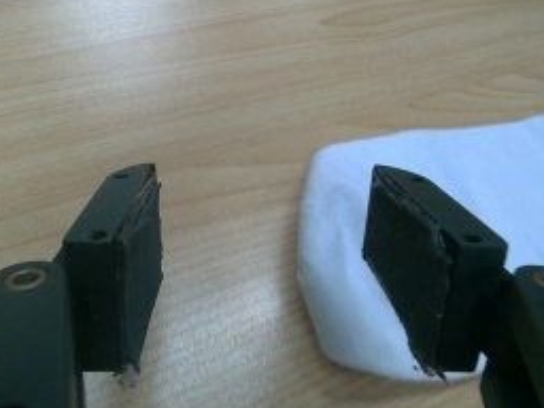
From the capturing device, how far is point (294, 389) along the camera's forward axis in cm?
12.0

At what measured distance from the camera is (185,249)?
0.440ft

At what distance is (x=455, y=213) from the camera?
88mm

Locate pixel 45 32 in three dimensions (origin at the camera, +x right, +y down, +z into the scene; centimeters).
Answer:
(-8.6, -6.5, 16.9)

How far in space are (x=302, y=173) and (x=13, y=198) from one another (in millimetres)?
92

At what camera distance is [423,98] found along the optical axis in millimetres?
193

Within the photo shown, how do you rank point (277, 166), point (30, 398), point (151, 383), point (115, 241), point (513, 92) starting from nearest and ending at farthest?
point (30, 398) → point (115, 241) → point (151, 383) → point (277, 166) → point (513, 92)

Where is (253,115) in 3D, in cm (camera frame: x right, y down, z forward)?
(-0.7, -3.2, 16.9)

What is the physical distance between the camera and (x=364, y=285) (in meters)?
0.123

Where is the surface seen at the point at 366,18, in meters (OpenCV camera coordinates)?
(0.043, -0.085, 0.217)

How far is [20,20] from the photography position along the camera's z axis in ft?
0.557

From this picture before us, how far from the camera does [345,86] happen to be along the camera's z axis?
0.188 m

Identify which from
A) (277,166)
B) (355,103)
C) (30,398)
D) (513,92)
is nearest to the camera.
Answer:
(30,398)

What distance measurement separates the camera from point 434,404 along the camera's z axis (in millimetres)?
127

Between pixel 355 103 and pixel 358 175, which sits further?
pixel 355 103

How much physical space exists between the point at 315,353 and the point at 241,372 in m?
0.021

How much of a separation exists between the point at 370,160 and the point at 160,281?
0.273ft

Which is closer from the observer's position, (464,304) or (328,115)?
(464,304)

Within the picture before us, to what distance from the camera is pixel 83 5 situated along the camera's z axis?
0.182 meters

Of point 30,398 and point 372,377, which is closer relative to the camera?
point 30,398

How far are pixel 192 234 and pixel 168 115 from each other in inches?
1.89

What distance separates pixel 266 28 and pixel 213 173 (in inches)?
3.20
